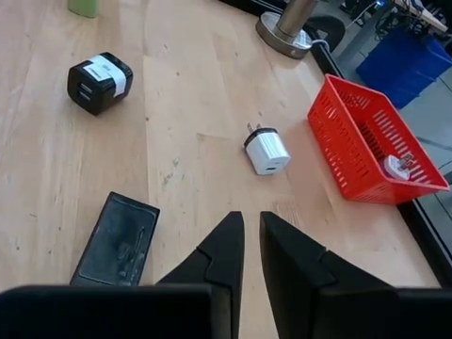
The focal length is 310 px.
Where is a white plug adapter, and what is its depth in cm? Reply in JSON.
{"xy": [264, 146], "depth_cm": 27.5}
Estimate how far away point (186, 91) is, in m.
0.314
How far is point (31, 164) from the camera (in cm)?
19.8
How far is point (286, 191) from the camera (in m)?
0.292
